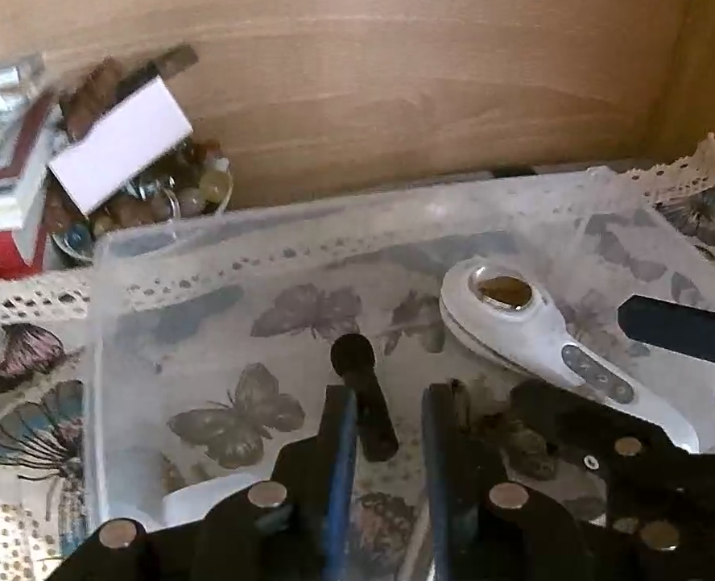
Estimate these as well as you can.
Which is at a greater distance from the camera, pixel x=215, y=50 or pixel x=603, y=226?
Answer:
pixel x=603, y=226
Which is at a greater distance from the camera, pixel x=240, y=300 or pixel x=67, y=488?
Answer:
pixel x=240, y=300
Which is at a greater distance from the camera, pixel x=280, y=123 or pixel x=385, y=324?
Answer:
pixel x=280, y=123
